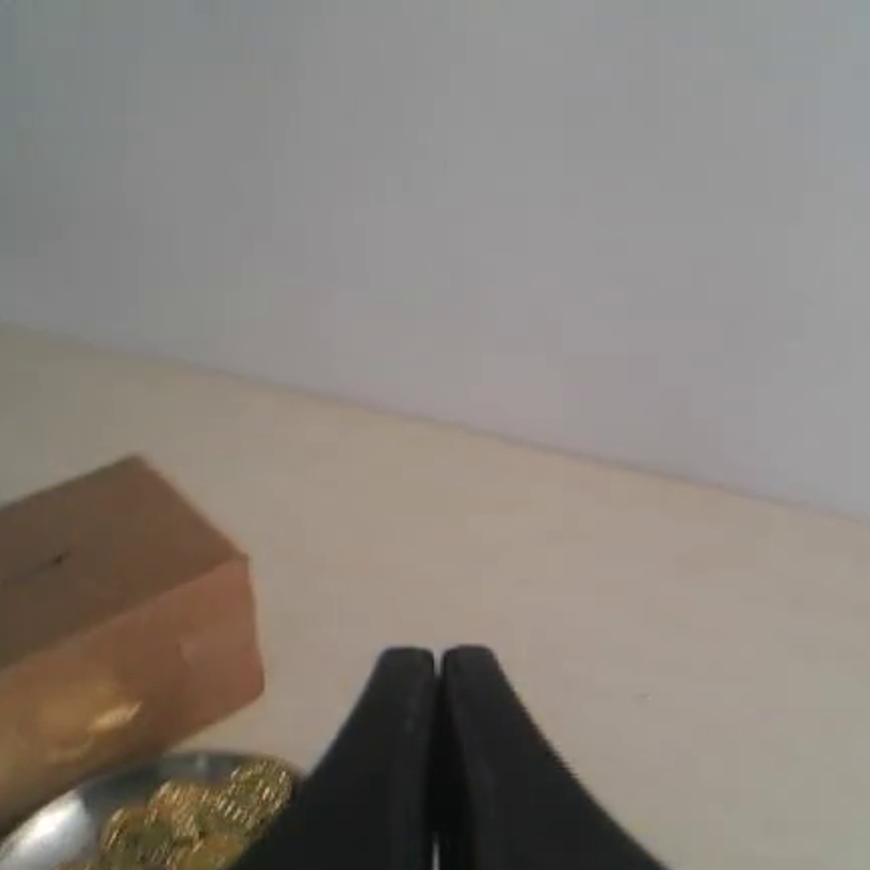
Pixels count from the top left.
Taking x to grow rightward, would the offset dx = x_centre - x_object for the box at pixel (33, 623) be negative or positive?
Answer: Positive.
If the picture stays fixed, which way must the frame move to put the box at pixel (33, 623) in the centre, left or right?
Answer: Left.
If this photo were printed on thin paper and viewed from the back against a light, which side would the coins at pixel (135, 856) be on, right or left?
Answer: Right.
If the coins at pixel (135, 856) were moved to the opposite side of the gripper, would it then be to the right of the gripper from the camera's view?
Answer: Yes.
